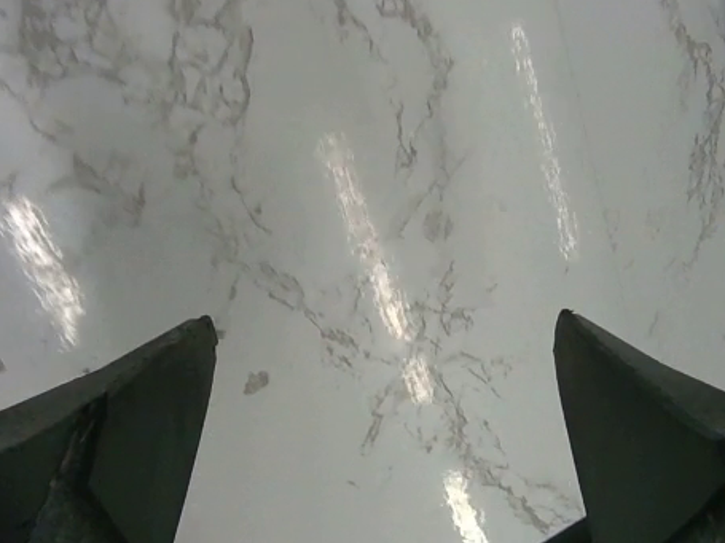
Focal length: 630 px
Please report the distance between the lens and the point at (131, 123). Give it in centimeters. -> Depth: 21 cm.
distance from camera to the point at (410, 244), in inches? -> The depth is 10 in.
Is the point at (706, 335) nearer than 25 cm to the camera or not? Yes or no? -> no
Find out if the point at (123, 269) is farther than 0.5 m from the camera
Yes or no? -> no
